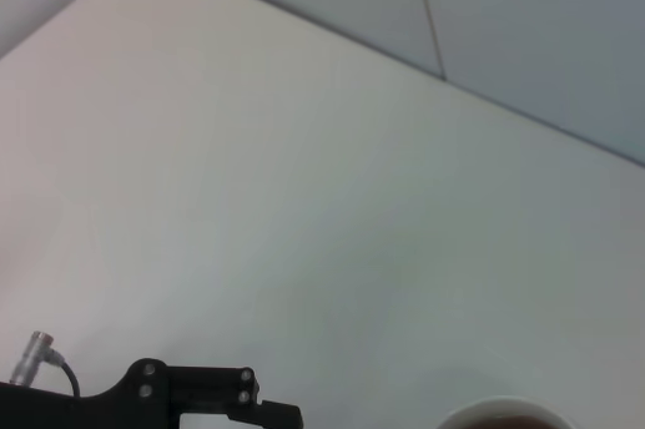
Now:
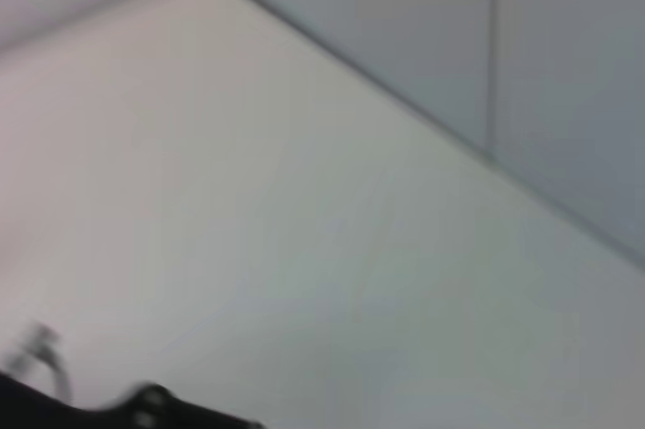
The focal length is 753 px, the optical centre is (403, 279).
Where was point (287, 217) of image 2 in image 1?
[240, 157]
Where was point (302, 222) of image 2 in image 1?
[255, 159]
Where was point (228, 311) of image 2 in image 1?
[206, 267]
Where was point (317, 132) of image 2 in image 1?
[249, 57]
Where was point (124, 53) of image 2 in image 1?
[39, 15]
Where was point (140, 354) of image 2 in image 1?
[135, 329]
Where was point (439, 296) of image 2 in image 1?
[402, 205]
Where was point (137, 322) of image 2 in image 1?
[125, 297]
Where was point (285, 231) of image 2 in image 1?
[241, 172]
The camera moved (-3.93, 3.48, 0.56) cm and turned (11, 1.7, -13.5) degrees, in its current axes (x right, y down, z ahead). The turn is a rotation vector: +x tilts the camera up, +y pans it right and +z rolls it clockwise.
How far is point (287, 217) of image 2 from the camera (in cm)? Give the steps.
Same point in image 1: (240, 157)
Lens distortion: small
Corrected for the turn = (240, 157) rotated by (-11, -1.7, 13.5) degrees = (235, 264)
Shift in x = 235 - 287 = -52 px
Pixels from centre = 235 - 403 = -168 px
Depth = (focal length * move right - pixels from centre * move ahead) / shift = (753 * (-3.93) - (-168) * 0.56) / (-52) = (-2959.29 - (-94.08)) / (-52) = -2865.21 / (-52) = 55.1 cm
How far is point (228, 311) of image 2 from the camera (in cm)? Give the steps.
Same point in image 1: (206, 267)
Lens distortion: small
Corrected for the turn = (206, 267) rotated by (-11, -1.7, 13.5) degrees = (171, 362)
Shift in x = 171 - 228 = -57 px
Pixels from centre = 171 - 403 = -232 px
Depth = (focal length * move right - pixels from centre * move ahead) / shift = (753 * (-3.93) - (-232) * 0.56) / (-57) = (-2959.29 - (-129.92)) / (-57) = -2829.37 / (-57) = 49.6 cm
